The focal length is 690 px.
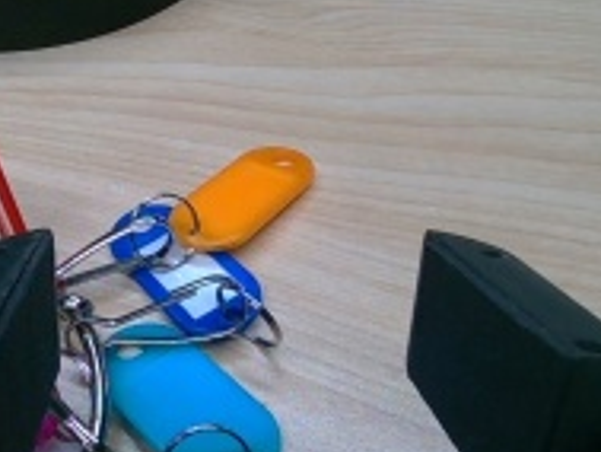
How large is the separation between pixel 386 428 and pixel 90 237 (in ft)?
0.285

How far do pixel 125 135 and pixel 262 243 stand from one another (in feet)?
0.201

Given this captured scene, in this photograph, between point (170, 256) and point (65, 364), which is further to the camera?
point (170, 256)

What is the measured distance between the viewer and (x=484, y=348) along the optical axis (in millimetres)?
89

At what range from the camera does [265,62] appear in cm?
23.4

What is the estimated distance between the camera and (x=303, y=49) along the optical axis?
0.239m

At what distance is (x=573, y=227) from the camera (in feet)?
0.599

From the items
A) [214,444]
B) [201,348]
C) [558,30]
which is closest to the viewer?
[214,444]

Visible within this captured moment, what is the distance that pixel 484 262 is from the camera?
9.6 cm

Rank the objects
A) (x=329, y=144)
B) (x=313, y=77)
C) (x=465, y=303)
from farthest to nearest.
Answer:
(x=313, y=77), (x=329, y=144), (x=465, y=303)

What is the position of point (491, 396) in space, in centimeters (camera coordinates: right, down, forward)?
(2.2, 2.1, 8.7)

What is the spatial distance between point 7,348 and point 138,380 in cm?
6.8

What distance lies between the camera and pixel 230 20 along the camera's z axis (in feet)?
0.830

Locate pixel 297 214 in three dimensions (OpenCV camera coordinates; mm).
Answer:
(-2, -3, 182)

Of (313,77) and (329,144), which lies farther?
(313,77)

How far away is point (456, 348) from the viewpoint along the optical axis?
9.5 centimetres

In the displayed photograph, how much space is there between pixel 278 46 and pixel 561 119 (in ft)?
0.299

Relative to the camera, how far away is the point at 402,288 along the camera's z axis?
0.546ft

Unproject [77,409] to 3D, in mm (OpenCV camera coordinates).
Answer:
(-45, 37, 132)

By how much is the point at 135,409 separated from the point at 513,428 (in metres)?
0.075

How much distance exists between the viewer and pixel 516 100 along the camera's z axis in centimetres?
22.1

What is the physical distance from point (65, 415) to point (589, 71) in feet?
0.620

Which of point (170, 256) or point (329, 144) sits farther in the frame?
point (329, 144)
